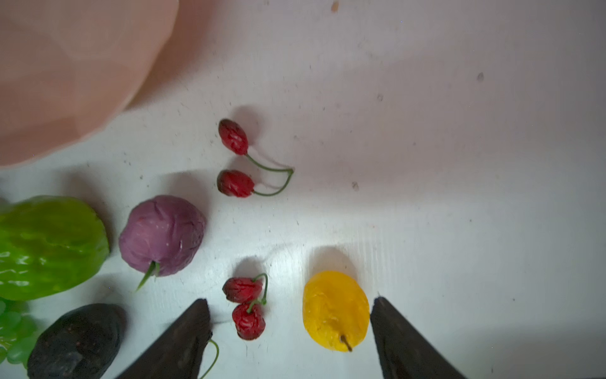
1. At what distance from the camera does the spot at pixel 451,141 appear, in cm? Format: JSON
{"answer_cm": 17.3}
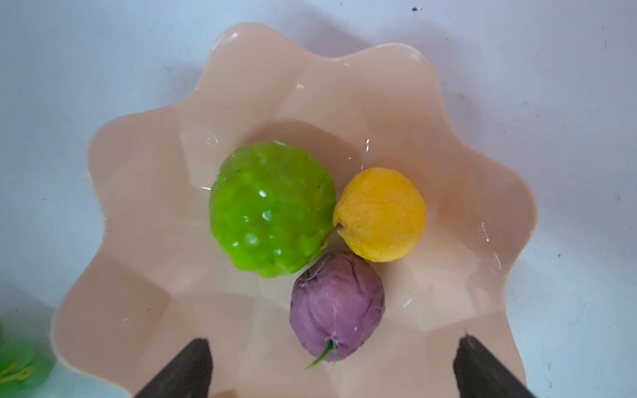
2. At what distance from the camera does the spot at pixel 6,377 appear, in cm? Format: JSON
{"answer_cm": 20.5}
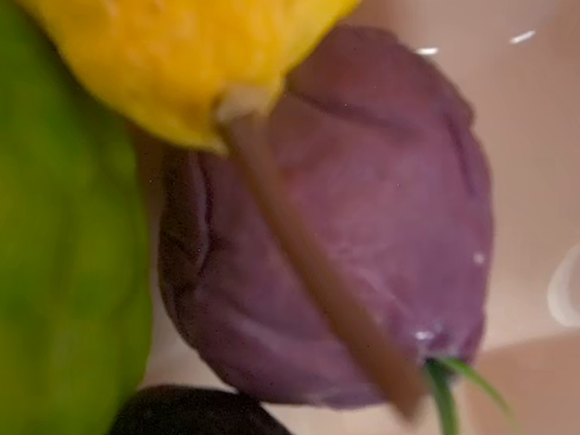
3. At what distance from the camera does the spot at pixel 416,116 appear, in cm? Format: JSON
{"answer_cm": 7.0}
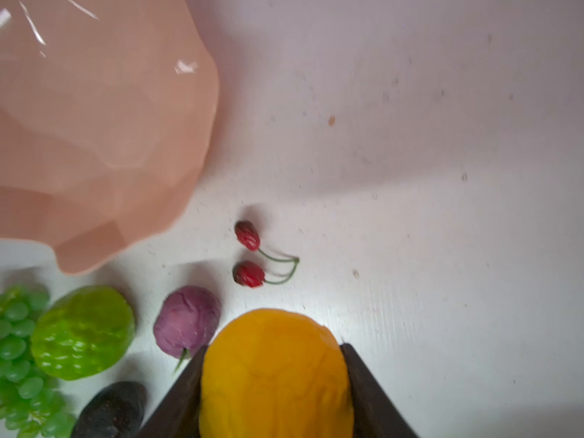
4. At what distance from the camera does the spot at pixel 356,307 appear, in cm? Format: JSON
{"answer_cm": 23.9}
